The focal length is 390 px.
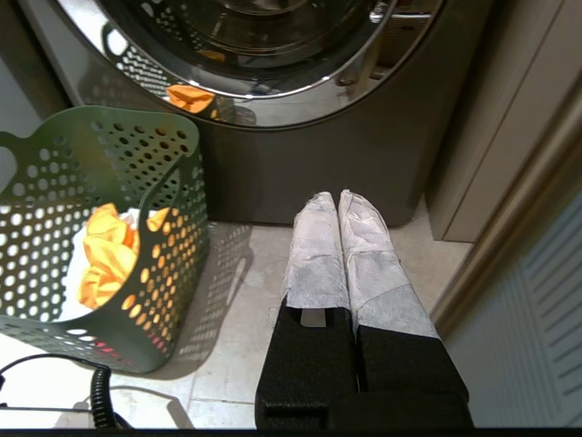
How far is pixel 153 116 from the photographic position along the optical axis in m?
0.674

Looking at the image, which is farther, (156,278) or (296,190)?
(296,190)

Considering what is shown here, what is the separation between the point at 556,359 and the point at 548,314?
0.032 metres

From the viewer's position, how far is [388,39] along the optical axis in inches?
20.92

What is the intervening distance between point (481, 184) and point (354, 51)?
35.5cm

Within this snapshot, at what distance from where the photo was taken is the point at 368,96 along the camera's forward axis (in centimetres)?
60.2

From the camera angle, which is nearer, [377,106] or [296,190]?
[377,106]

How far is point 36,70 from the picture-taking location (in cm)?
68.9

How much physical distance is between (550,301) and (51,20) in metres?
0.706

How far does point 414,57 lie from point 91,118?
552mm

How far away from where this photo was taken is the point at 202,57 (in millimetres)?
602

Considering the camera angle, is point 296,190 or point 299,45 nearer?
point 299,45

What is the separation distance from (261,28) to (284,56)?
0.051m

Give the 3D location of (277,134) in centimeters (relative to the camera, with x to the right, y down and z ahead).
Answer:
(-2.4, -14.5, 67.7)

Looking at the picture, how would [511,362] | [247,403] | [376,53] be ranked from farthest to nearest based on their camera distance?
[247,403] → [376,53] → [511,362]

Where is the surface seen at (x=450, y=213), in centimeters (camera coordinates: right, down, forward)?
(32.7, -1.1, 79.2)

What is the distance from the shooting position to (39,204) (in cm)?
66.5

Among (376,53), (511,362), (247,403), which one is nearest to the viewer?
(511,362)

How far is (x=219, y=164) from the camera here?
29.47 inches

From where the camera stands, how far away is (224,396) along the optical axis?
68.1 centimetres

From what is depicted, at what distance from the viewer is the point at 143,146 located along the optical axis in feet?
2.391

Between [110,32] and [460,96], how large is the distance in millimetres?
569

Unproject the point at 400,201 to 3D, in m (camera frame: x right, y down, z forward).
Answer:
(0.224, -0.036, 0.796)
